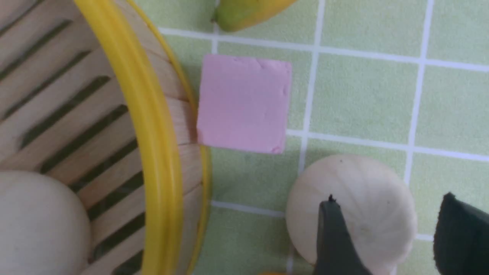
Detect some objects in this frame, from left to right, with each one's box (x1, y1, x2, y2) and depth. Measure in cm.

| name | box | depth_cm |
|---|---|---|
| white round object | [0, 171, 91, 275] | 13.7 |
| yellow rimmed wooden basket | [0, 0, 210, 275] | 15.7 |
| pink square block | [197, 55, 292, 154] | 13.9 |
| white round object | [286, 155, 417, 275] | 14.2 |

